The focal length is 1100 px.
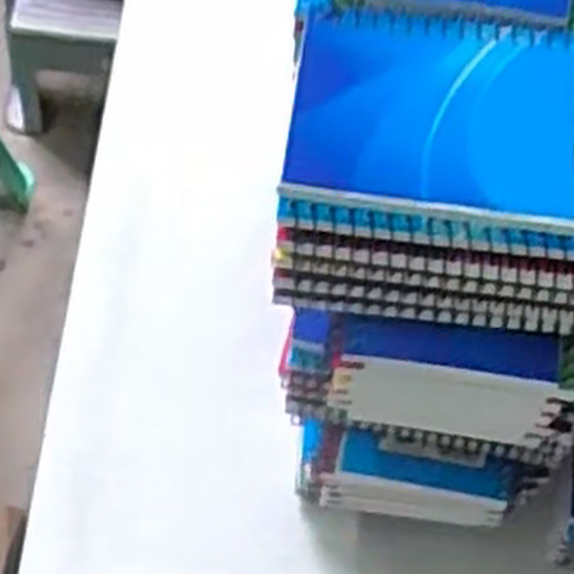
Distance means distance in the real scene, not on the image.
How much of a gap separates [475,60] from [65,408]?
14.78 inches

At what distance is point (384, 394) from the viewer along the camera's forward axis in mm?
427

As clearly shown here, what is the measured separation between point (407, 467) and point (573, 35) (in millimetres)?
204

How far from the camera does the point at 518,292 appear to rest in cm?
38.0

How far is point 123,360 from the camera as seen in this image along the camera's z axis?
27.48 inches

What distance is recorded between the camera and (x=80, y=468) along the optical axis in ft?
2.12

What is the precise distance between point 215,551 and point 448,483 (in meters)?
0.16

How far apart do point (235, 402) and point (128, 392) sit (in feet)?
0.23

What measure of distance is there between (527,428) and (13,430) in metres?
1.27

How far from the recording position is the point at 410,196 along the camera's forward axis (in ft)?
1.19

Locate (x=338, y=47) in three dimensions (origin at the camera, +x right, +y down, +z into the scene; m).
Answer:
(0.019, -0.082, 0.401)

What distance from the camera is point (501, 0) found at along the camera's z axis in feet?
1.33

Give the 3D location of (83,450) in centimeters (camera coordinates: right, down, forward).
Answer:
(-11.8, 9.6, 65.4)

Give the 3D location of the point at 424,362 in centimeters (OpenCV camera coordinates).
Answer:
(5.0, 2.8, 40.2)

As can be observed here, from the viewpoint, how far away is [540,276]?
37.0 centimetres

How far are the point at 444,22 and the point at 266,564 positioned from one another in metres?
0.31

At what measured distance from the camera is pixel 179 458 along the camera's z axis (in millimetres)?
644

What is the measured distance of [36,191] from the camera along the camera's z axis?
1.77 m
